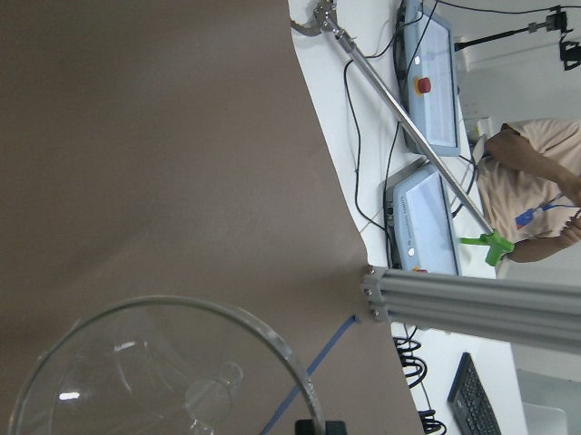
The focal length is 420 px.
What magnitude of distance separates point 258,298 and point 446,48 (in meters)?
0.77

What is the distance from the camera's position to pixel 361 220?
2.324 feet

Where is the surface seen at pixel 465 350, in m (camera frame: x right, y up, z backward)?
(0.439, -0.330, -1.059)

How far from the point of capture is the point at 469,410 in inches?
40.61

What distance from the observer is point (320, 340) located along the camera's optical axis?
45.6 cm

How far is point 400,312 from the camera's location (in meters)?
0.49

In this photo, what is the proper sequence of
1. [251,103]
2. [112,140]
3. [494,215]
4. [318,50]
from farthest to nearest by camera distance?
[494,215]
[318,50]
[251,103]
[112,140]

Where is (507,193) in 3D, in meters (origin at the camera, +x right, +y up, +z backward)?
(0.772, 0.092, -1.502)

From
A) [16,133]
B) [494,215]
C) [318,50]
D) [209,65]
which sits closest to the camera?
[16,133]

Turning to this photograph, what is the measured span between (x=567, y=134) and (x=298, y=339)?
1.50 metres

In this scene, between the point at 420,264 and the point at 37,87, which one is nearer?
the point at 37,87

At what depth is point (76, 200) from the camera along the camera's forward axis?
270 mm

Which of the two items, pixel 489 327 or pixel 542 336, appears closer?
pixel 542 336

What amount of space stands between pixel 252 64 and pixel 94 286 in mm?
232

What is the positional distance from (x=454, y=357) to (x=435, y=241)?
1.086ft

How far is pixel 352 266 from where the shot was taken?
19.56 inches

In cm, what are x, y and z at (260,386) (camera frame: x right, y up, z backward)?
(-2.8, -15.2, -38.3)

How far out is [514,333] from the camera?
1.338 feet

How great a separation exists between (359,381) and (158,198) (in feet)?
1.12

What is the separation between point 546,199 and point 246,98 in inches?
58.60

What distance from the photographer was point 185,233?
33.1cm

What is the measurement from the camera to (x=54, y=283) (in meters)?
0.26

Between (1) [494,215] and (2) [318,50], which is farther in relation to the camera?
(1) [494,215]
